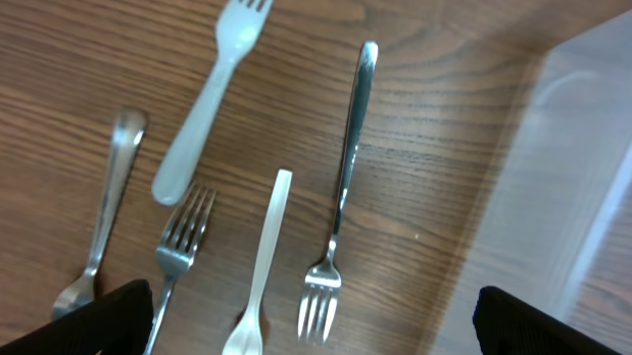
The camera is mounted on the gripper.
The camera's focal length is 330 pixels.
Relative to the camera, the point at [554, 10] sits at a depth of 204mm.
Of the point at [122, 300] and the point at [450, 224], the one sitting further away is the point at [450, 224].
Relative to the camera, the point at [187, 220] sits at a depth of 224mm.
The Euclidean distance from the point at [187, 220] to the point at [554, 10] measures 271mm.
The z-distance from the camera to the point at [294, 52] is 211mm.
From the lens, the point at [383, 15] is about 207mm away.
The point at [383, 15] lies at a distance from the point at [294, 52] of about 60mm.
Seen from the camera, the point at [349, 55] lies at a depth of 210mm.
